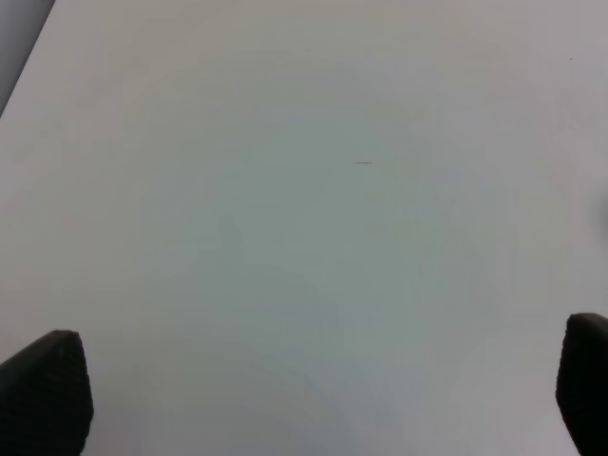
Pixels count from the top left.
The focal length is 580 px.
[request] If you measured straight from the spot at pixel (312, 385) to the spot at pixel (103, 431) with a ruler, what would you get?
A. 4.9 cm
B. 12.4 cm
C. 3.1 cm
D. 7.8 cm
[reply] B
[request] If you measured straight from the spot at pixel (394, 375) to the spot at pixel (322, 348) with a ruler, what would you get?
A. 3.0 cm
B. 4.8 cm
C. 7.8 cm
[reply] B
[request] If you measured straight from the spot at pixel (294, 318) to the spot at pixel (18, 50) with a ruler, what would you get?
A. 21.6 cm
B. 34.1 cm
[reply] B
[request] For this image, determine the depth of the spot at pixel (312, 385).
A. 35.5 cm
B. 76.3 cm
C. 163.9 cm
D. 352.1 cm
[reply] A
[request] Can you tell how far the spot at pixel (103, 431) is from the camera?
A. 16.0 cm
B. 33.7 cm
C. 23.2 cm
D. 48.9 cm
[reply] B
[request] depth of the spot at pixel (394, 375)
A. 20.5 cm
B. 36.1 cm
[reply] B
